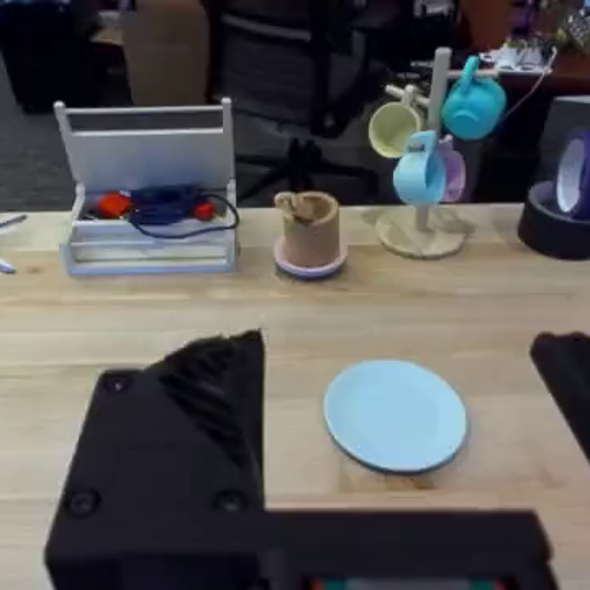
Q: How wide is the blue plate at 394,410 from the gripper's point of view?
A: around 11.4 centimeters
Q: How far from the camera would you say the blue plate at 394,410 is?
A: around 49.6 centimeters
